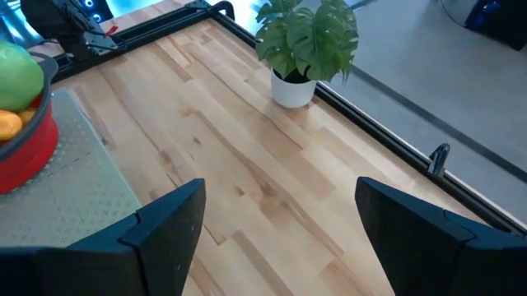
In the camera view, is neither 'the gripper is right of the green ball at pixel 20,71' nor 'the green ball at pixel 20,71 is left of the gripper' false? yes
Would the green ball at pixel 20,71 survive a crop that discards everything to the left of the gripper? no
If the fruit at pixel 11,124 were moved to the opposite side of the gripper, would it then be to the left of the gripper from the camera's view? no
